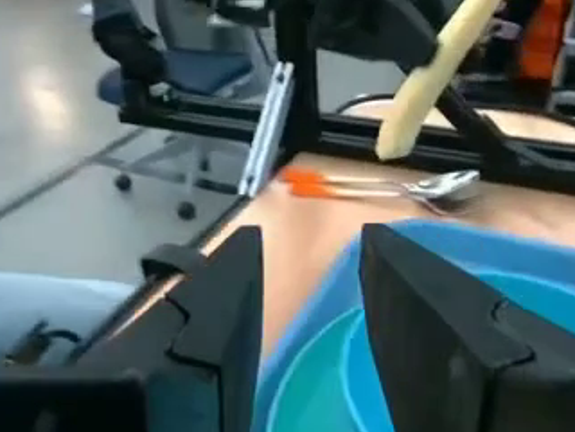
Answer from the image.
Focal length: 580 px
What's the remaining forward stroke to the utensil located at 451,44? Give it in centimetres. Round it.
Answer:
About 16 centimetres.
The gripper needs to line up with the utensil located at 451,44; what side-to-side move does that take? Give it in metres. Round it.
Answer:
0.08 metres right.
